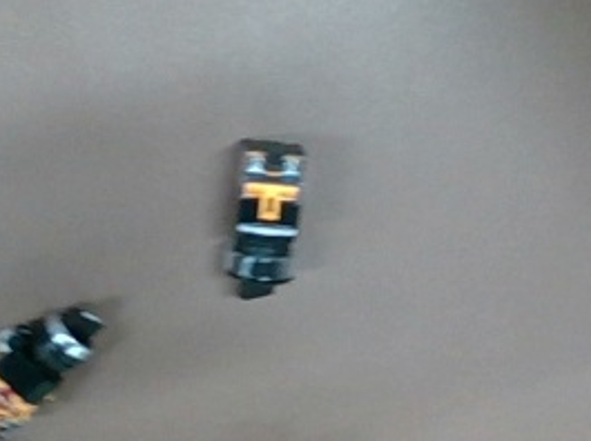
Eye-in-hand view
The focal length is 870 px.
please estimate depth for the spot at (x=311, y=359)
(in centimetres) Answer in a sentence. In this image, the depth of the spot at (x=311, y=359) is roughly 45.9 cm.
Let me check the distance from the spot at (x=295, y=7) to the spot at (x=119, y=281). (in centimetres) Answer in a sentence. A string stretched from the spot at (x=295, y=7) to the spot at (x=119, y=281) would measure 16.1 cm.
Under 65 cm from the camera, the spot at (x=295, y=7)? Yes
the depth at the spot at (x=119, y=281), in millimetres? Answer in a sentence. The spot at (x=119, y=281) sits 442 mm from the camera.
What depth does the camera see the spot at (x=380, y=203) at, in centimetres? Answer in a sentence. The z-distance from the camera to the spot at (x=380, y=203) is 44.5 cm.
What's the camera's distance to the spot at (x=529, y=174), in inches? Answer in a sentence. The distance from the camera to the spot at (x=529, y=174) is 17.7 in.
